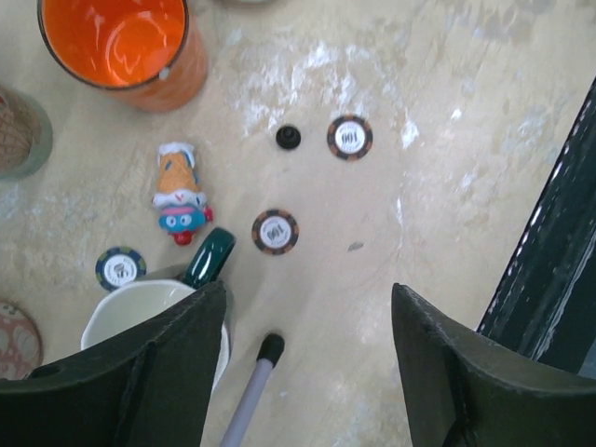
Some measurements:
Which side of the blue poker chip near column 121, row 265 is the inner side, facing the black knob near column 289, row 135, in the image, left or right?
Right
After mirroring the image horizontally, which of the two has the larger x coordinate, the blue poker chip near column 121, row 265 or the black knob?
The blue poker chip
